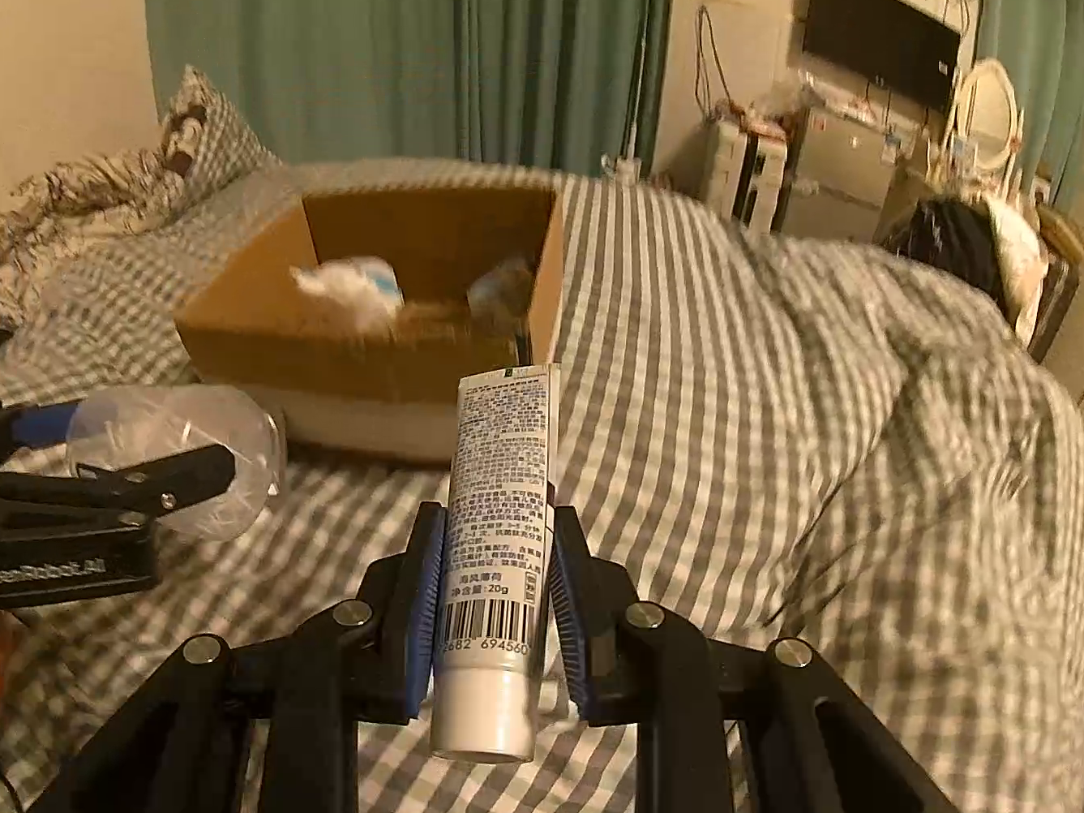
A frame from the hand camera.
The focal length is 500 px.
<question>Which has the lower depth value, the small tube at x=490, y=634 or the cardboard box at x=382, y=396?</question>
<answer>the small tube</answer>
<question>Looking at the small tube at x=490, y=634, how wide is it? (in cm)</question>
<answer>2.1 centimeters</answer>
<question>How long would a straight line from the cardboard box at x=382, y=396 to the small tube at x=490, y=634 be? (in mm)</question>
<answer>188 millimeters</answer>
